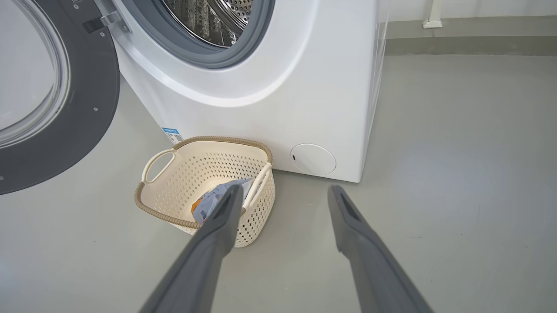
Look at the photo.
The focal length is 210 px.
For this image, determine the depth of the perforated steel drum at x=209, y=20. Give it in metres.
0.592 metres
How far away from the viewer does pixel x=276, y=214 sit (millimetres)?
489 millimetres
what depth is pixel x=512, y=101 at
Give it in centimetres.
58.1 centimetres
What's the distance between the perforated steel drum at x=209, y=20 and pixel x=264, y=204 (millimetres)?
530 millimetres
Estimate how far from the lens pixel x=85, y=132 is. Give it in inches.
16.7 inches
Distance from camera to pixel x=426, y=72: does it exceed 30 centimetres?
yes
